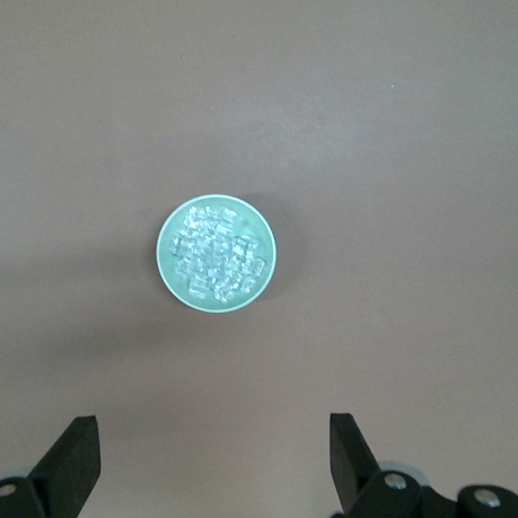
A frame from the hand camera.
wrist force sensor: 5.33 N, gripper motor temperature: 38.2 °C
[request] If the end effector travels 50cm straight along where it's pointed, does it stop short of the ice located at (x=216, y=249)?
[reply] nope
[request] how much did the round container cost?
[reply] can't tell from the photo.
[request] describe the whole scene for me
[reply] a small mint green bowl holding clear, shiny cube-like bits sits on a plain greyish-beige surface. two black gripper fingers poke in from the bottom corners, and the rest of the surface is pretty much empty.
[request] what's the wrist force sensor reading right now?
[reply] the wrist force sensor reads 5.33 N.
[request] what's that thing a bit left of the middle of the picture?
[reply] it's a round, light green bowl with a bunch of small clear pieces in it.
[request] How far are the fingers' ends from the bowl located at (x=164, y=260)? (in cm)
[reply] about 35.5cm
